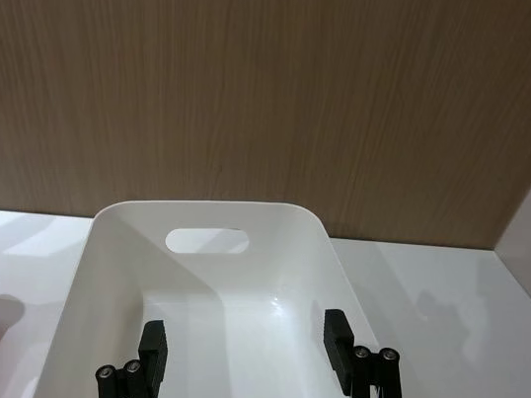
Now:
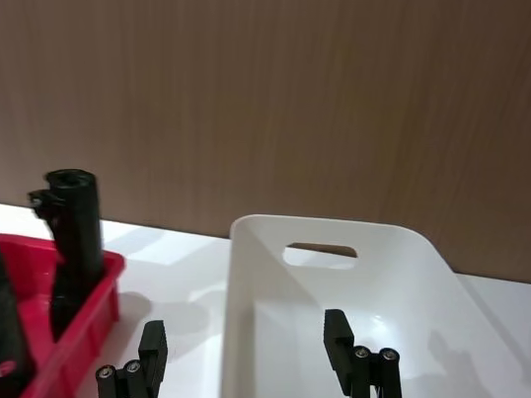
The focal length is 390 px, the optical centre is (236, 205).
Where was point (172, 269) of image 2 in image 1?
[56, 262]
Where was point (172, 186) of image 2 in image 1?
[53, 167]
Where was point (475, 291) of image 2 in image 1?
[382, 258]
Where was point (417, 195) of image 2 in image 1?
[321, 163]
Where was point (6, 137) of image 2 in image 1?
out of view
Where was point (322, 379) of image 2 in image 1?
[209, 377]
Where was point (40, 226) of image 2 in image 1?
out of view
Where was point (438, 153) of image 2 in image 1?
[339, 117]
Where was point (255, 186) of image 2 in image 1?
[146, 162]
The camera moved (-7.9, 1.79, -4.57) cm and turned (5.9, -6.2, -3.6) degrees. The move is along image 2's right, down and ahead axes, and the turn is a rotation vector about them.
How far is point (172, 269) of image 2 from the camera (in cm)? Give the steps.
In image 1: (56, 262)
Lens distortion: small
With the camera's turn undone = (56, 262) rotated by (-5.9, 6.2, 3.6) degrees = (98, 290)
Parallax in x = 98 - 172 = -74 px
Pixels from centre = 98 - 236 = -138 px
Depth = (focal length * move right - pixels from centre * move ahead) / parallax = (390 * (-7.9) - (-138) * (-4.57)) / (-74) = (-3081 - 630.66) / (-74) = -3711.66 / (-74) = 50.2 cm
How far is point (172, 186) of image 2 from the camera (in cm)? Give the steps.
In image 1: (53, 167)
Lens distortion: small
With the camera's turn undone = (53, 167) rotated by (-5.9, 6.2, 3.6) degrees = (104, 198)
Parallax in x = 104 - 172 = -68 px
Pixels from centre = 104 - 236 = -132 px
Depth = (focal length * move right - pixels from centre * move ahead) / parallax = (390 * (-7.9) - (-132) * (-4.57)) / (-68) = (-3081 - 603.24) / (-68) = -3684.24 / (-68) = 54.2 cm
